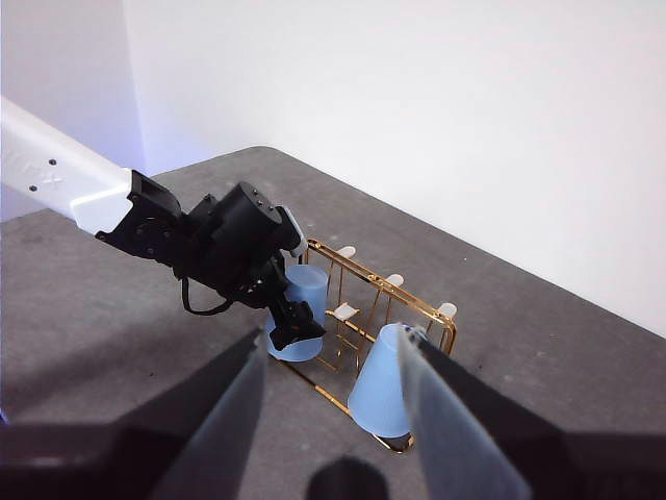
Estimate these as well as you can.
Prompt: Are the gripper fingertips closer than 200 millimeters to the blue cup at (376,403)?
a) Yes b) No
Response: b)

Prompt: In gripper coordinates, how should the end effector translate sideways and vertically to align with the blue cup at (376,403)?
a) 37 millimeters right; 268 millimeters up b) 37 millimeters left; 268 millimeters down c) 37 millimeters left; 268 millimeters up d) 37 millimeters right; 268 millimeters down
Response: d)

